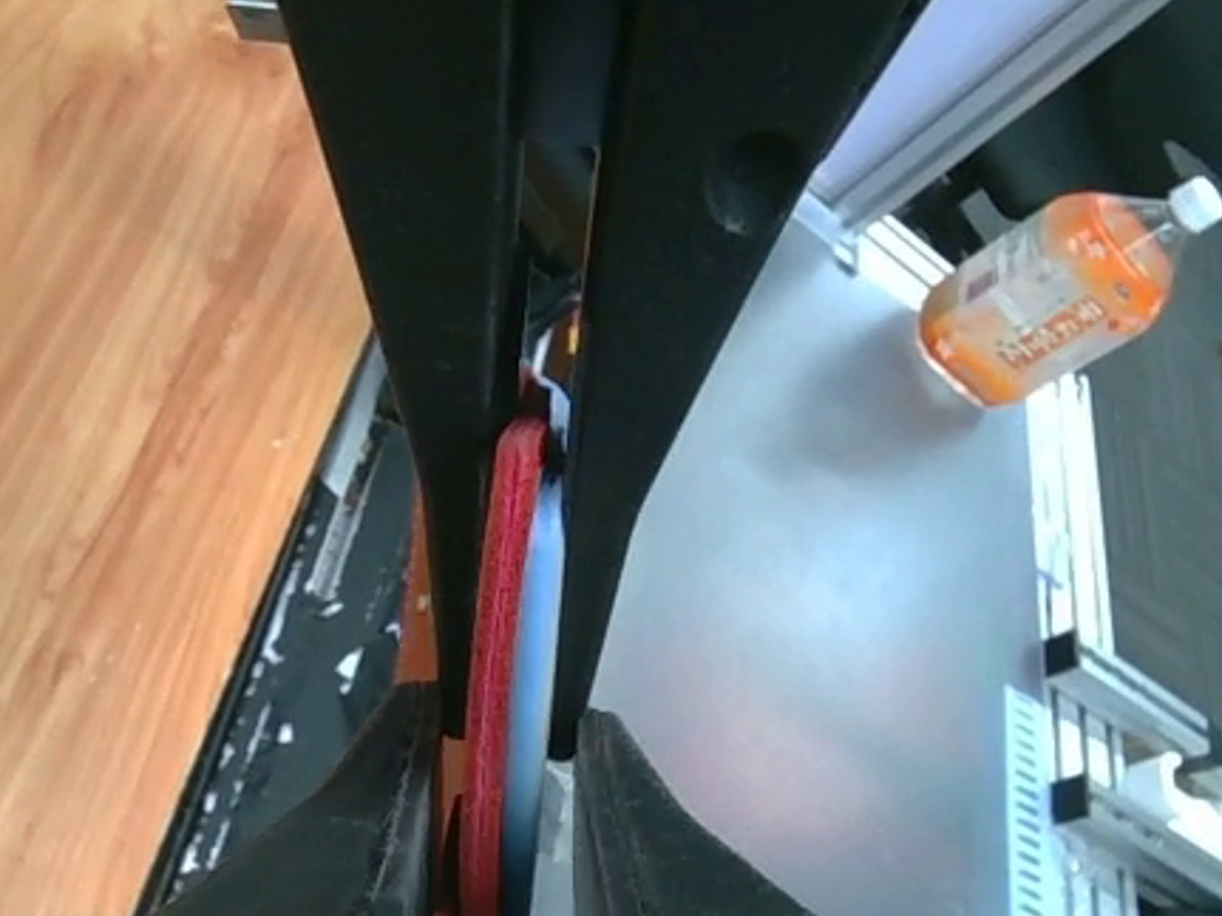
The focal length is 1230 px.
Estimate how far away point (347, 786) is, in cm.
11.4
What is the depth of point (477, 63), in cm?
9.2
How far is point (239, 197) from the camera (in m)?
0.579
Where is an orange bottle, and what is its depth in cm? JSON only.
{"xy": [1056, 296], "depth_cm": 81.0}
